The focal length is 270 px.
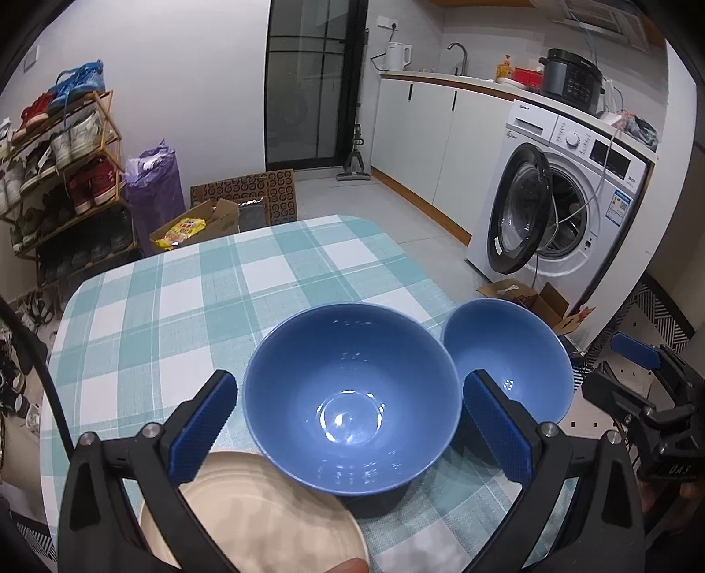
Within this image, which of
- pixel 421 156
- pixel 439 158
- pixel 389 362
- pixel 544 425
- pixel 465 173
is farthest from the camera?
pixel 421 156

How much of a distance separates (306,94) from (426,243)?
4.280ft

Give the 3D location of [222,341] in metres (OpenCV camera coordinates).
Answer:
(-0.166, 0.063, 0.319)

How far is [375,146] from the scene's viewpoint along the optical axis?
6.168 ft

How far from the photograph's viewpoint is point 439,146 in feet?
4.360

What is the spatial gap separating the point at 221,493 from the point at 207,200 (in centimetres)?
103.4

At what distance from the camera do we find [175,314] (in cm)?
33.9

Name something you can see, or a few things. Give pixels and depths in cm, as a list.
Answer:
- cream plate [256, 511]: 17.5 cm
- larger-looking blue bowl [353, 406]: 26.2 cm
- teal checked tablecloth [176, 309]: 34.7 cm

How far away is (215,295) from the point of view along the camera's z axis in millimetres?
377

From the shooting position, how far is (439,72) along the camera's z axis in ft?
5.039

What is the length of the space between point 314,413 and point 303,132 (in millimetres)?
1927

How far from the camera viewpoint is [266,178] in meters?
1.122

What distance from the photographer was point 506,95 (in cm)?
81.6

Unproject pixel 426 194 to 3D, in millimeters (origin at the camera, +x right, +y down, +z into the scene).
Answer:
(472, -614, 1561)

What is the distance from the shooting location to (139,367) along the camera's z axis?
26.6 cm

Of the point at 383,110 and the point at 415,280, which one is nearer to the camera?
the point at 415,280

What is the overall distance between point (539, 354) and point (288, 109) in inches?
75.75

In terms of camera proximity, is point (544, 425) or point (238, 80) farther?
point (238, 80)
